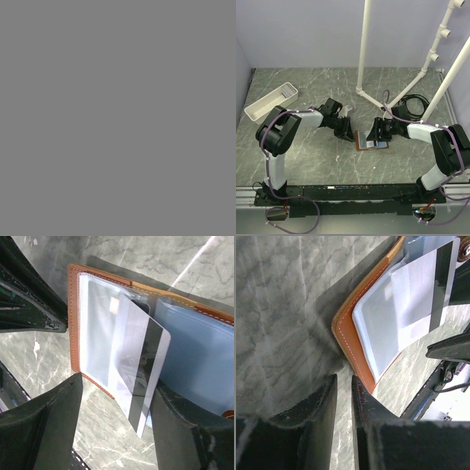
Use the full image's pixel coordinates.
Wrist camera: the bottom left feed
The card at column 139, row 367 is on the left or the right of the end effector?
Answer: right
